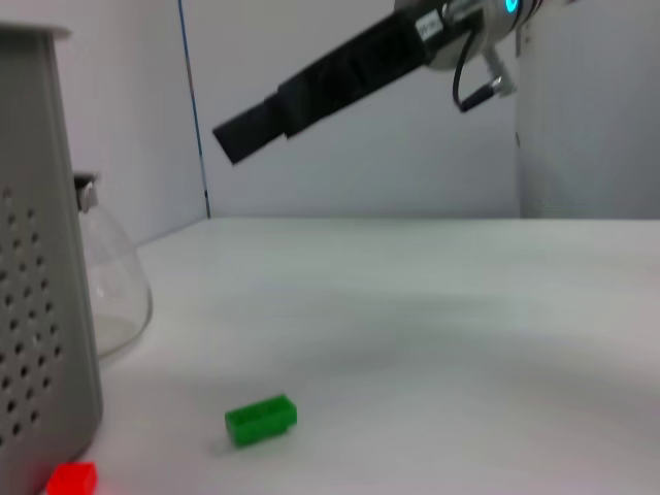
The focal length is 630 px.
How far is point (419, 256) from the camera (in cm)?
57.9
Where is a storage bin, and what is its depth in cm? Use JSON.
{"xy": [41, 267], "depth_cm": 26.2}
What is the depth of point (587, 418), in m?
0.296
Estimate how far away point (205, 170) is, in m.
0.826
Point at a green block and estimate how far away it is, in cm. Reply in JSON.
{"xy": [261, 421], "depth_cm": 29.5}
